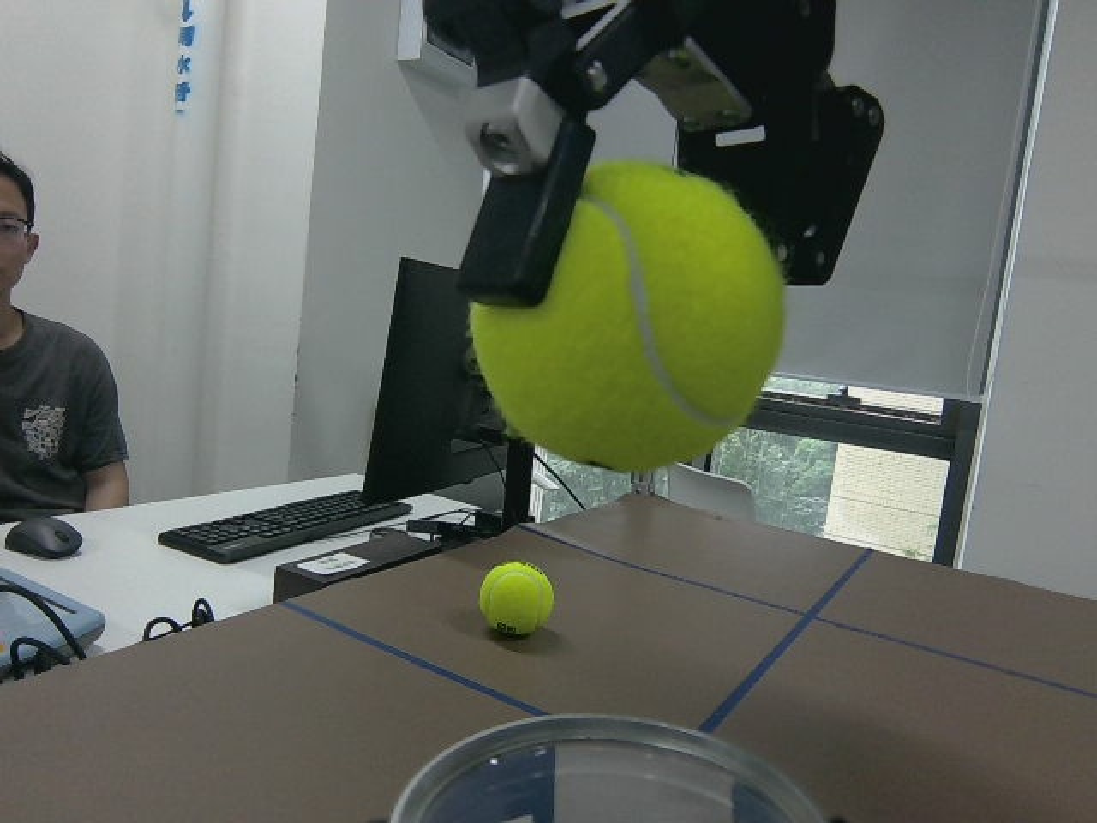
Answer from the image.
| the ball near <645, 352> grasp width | 2.7 inches |
